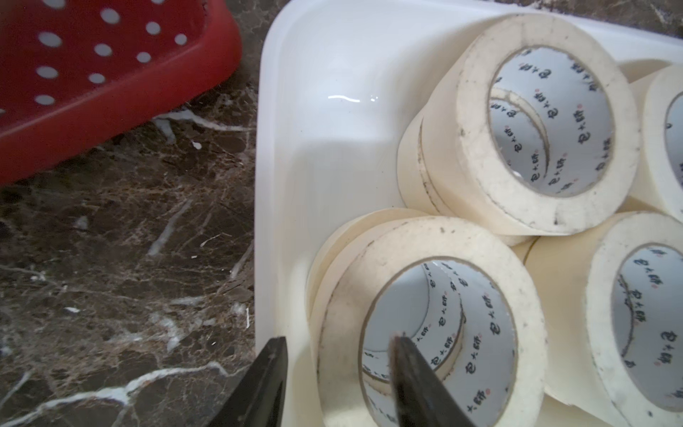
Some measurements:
* **the tape roll near <608, 273> relative to gripper:** right 14.1 centimetres, up 0.5 centimetres, forward 3.6 centimetres
